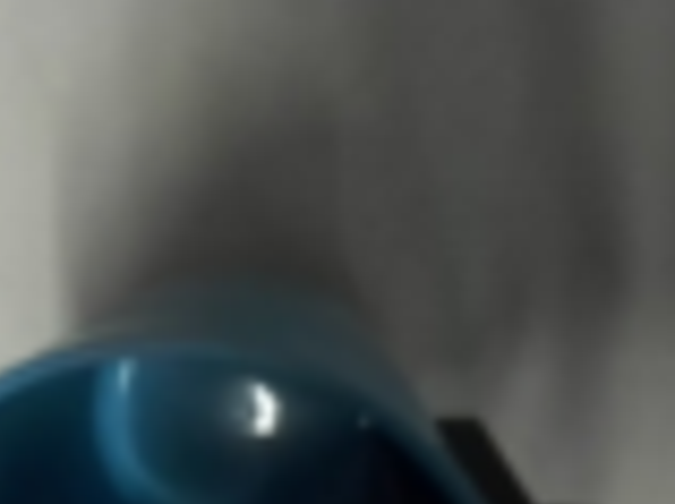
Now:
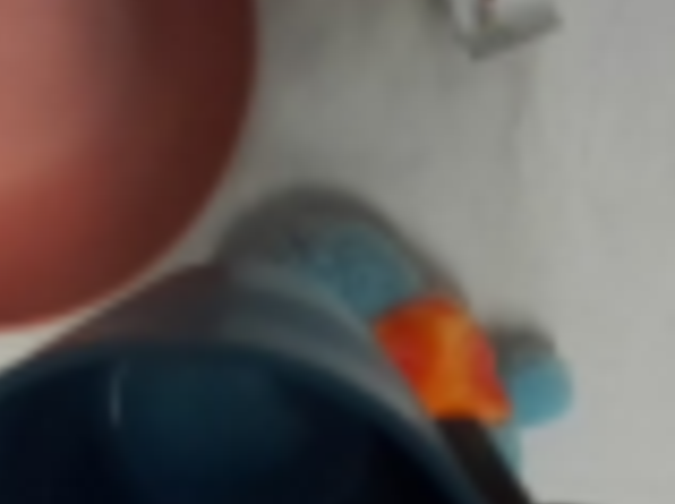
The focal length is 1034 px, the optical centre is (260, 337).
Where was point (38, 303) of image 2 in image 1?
out of view
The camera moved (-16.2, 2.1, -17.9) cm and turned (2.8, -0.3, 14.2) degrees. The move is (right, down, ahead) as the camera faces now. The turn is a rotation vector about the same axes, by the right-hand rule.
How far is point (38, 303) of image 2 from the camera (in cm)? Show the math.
Same point in image 1: out of view, so can't triangulate
Depth ≈ 32.1 cm
